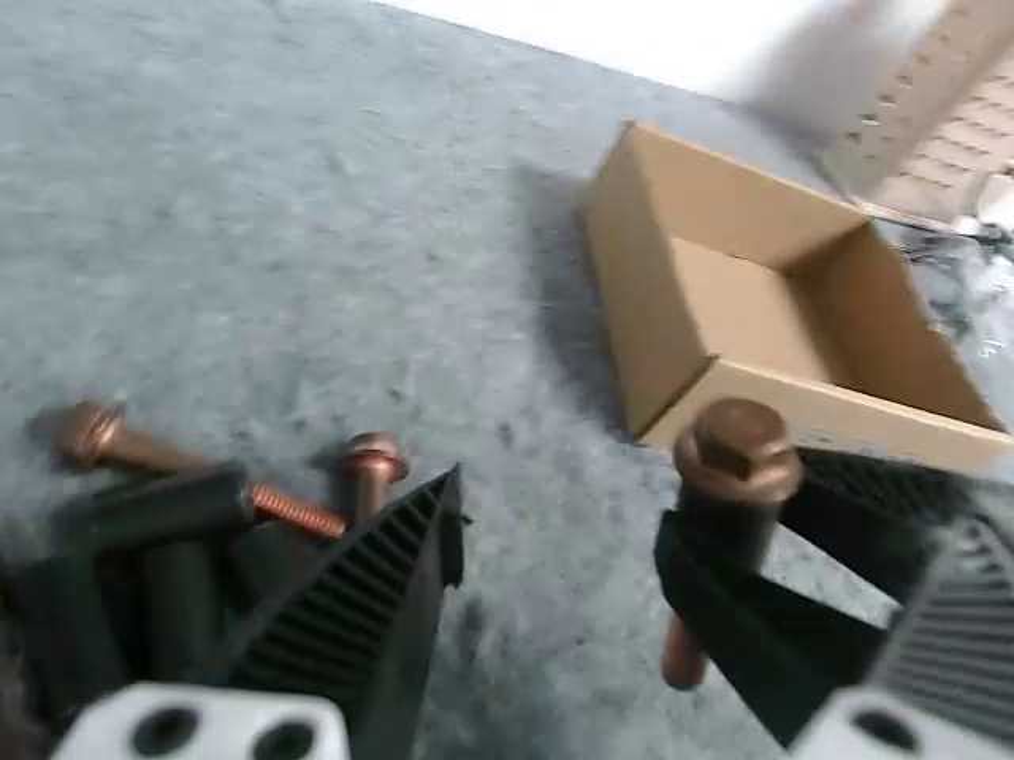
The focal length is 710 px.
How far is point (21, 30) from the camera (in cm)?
25.1
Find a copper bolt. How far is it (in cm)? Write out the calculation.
Pixel: (371, 463)
Opposite edges: (346, 482), (407, 466)
Apparent span = √((407 - 346)² + (482 - 466)²) = 63 px
Physical span ≈ 1.7 cm
Depth = focal length × physical span / apparent span = 710 × 1.7 / 63 = 19.2 cm
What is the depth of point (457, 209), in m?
0.29
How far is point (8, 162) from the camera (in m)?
0.22
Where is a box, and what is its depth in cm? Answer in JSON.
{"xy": [751, 285], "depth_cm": 34.8}
